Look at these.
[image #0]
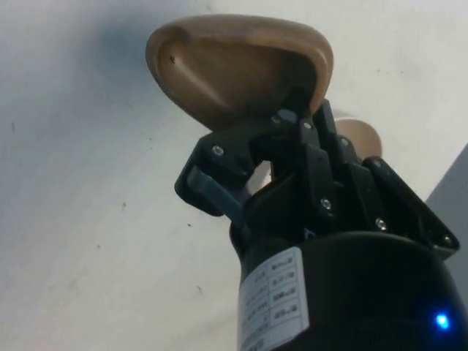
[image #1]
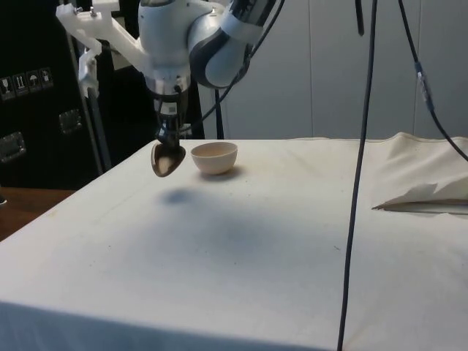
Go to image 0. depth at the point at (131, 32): 11.1 inches.
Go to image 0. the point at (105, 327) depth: 17.1 inches.
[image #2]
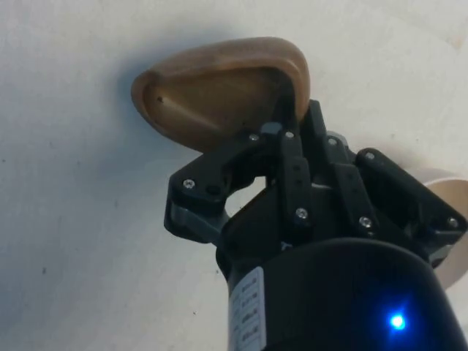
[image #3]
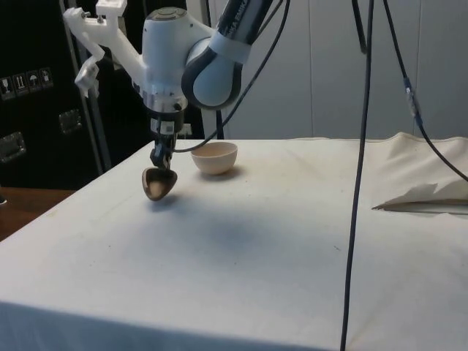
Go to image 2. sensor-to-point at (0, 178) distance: 10.8 inches.
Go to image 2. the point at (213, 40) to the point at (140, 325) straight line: 9.2 inches.
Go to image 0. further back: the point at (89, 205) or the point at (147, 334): The point at (147, 334).
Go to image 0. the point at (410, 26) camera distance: 14.8 inches.
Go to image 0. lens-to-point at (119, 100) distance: 12.0 inches.
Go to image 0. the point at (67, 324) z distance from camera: 16.1 inches.
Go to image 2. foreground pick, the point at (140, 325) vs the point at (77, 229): The point at (77, 229).
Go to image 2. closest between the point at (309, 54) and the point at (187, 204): The point at (187, 204).
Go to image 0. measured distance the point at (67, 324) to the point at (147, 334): 3.6 inches.
